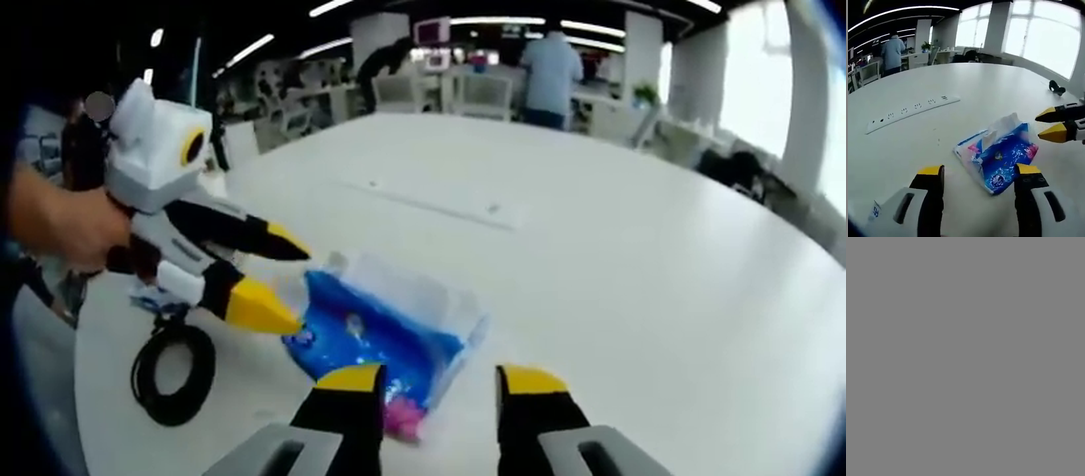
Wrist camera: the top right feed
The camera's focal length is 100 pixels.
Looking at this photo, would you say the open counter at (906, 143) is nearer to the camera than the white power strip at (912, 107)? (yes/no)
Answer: yes
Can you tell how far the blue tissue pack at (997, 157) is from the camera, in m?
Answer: 0.151
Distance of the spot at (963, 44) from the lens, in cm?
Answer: 320.7
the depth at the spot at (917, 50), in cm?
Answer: 400.6
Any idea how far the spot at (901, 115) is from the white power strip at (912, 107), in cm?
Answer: 4.0
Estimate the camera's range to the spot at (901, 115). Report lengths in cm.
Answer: 23.5
